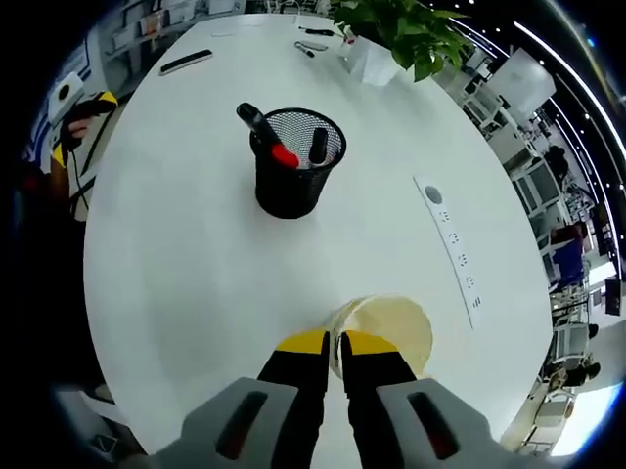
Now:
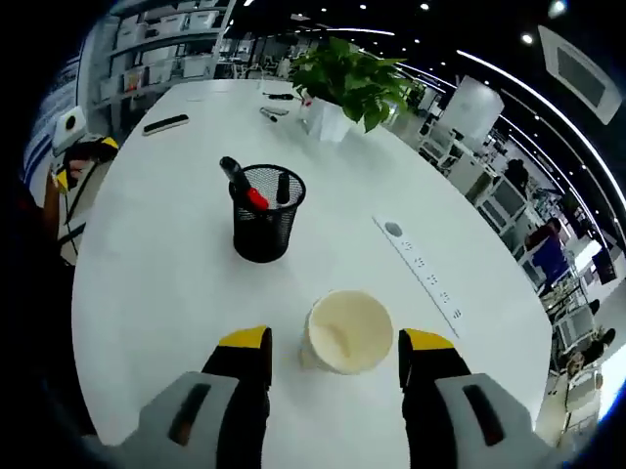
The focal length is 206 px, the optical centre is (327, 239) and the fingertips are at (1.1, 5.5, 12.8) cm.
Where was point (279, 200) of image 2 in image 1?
[312, 159]
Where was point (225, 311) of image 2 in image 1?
[246, 274]
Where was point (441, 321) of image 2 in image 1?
[461, 309]
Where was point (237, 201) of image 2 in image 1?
[259, 156]
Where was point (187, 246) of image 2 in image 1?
[204, 200]
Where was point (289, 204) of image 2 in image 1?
[324, 164]
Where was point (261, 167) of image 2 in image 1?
[291, 111]
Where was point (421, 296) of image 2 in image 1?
[448, 277]
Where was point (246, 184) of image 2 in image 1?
[272, 135]
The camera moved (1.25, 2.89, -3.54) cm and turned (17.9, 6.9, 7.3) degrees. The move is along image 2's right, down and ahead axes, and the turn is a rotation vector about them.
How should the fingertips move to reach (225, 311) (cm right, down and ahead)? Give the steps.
Match in image 1: (246, 274)
Lens distortion: too large to triangulate
Estimated depth ~ 20.4 cm
Right of the camera ~ -11.7 cm
Down from the camera ~ 8.2 cm
From the fingertips = (right, down, depth) - fingertips = (-11.7, 8.2, 20.4) - (1.1, 5.5, 12.8) = (-12.8, 2.7, 7.6) cm
Is that point where the fingertips would close? no
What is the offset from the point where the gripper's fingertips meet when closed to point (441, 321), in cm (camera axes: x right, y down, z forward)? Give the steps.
Match in image 1: (461, 309)
Lens distortion: too large to triangulate
Estimated depth ~ 28.5 cm
Right of the camera ~ 18.9 cm
Down from the camera ~ 13.8 cm
From the fingertips = (right, down, depth) - fingertips = (18.9, 13.8, 28.5) - (1.1, 5.5, 12.8) = (17.8, 8.3, 15.7) cm
Is that point where the fingertips would close? no
